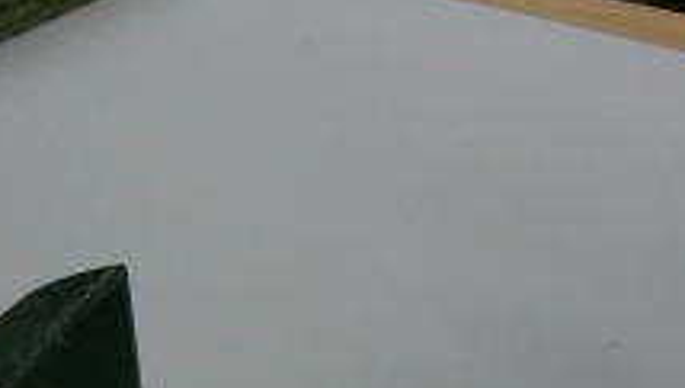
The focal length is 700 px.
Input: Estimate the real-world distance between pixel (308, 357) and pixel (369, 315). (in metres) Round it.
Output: roughly 0.03 metres
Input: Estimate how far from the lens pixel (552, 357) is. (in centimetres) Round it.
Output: 23 centimetres or so.
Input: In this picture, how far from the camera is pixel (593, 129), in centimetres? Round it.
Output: It's about 33 centimetres away.
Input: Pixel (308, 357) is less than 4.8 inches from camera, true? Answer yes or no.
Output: No.
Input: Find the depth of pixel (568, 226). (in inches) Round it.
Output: Approximately 11 inches.
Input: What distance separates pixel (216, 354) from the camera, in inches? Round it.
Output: It's roughly 10 inches from the lens.
